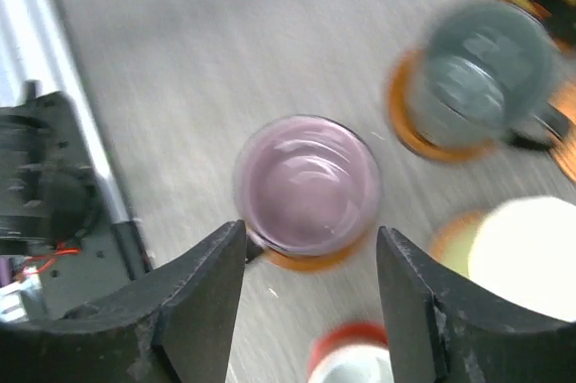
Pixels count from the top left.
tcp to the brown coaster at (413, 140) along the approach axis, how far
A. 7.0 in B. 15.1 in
A
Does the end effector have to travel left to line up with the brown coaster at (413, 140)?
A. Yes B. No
B
